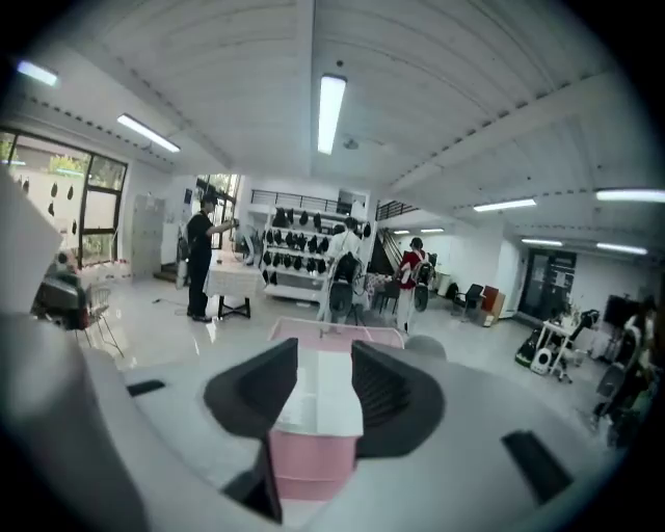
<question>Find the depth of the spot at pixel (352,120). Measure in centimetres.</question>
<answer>Approximately 153.5 centimetres.</answer>
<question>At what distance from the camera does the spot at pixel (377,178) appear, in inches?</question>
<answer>Depth: 120.2 inches.</answer>
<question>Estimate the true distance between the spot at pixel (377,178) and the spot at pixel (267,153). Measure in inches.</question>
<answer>Best guess: 91.0 inches.</answer>
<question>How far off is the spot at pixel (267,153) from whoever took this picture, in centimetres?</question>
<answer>About 254.6 centimetres from the camera.</answer>
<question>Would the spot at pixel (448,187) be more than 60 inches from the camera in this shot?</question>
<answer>yep</answer>
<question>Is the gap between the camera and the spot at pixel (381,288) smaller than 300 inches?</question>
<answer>yep</answer>
